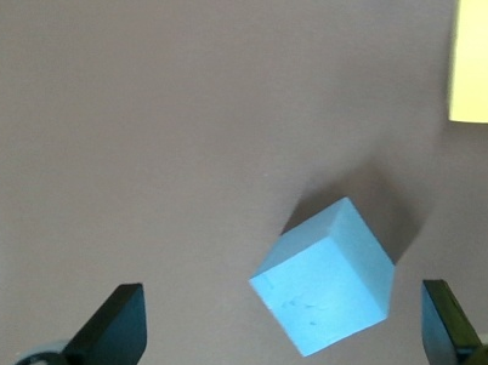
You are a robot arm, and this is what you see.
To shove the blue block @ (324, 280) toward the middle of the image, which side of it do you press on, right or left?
right
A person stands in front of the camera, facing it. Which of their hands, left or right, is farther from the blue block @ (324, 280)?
right
